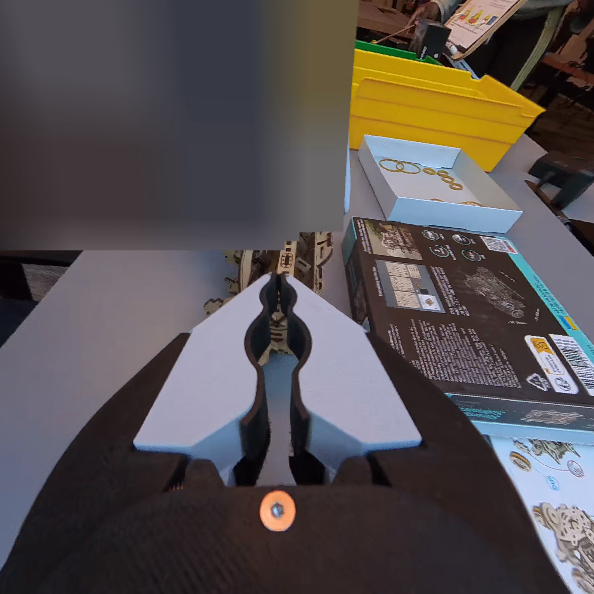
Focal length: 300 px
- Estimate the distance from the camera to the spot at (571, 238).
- ~17.3 inches
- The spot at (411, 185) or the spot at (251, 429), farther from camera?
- the spot at (411, 185)
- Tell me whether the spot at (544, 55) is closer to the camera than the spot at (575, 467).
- no
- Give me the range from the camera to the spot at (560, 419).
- ~8.2 inches
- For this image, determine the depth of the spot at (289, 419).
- ~7.7 inches
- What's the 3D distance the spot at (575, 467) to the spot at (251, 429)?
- ~10.1 inches
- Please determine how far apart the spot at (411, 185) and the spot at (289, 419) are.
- ~15.9 inches
